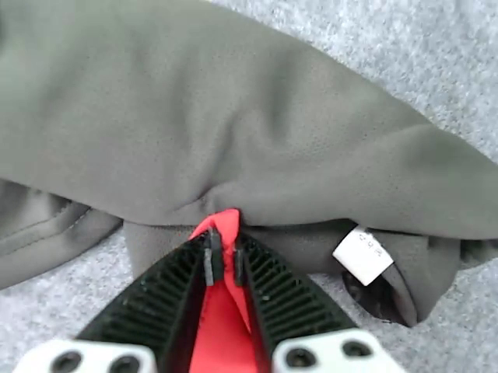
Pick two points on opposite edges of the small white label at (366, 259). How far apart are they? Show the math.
Physical size ≈ 1.8 cm
Edge pixels: (345, 237), (380, 273)
Size in pixels = √((380 − 345)² + (273 − 237)²) = 50 px
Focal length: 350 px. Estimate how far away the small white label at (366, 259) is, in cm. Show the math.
Depth = focal length × physical size / size in pixels = 350 × 1.8 / 50 = 12.6 cm
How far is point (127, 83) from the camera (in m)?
0.130
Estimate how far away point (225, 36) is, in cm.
13.1
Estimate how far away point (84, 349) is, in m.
0.074
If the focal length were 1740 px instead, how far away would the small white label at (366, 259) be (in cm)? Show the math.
Depth = focal length × physical size / size in pixels = 1740 × 1.8 / 50 = 62.6 cm
